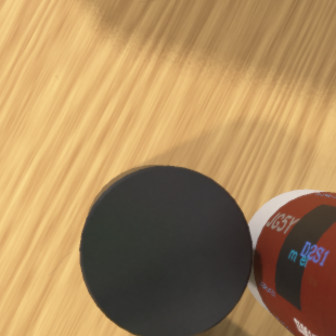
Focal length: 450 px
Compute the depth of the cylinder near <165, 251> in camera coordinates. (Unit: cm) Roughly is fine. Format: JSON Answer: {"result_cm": 14}
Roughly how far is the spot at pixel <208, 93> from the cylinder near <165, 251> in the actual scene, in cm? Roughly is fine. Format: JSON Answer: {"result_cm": 7}
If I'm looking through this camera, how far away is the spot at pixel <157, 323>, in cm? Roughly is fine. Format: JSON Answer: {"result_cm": 14}
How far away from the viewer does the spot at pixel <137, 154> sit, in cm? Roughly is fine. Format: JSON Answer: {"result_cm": 17}
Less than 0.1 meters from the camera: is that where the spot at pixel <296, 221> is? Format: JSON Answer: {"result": false}
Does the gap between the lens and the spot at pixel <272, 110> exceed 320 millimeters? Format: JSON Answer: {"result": false}
